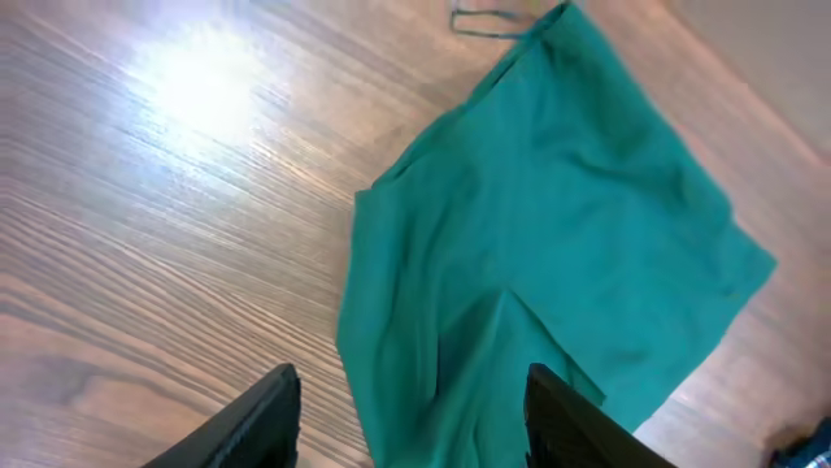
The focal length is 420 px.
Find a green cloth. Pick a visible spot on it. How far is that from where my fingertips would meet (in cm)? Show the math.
Where the fingertips would meet: pixel (412, 384), depth ≈ 9.5 cm
Green cloth: pixel (552, 251), depth ≈ 47.1 cm
Forward = object depth − fingertip depth = 47.1 − 9.5 = 37.6 cm
Right of the fingertips ≈ 15.3 cm
Down from the fingertips ≈ -1.5 cm
Total distance = √(forward² + right² + down²) = √(37.6² + 15.3² + (-1.5)²) = 40.6 cm
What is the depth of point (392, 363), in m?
0.430
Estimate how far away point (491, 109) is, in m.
0.431
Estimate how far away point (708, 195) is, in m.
0.507
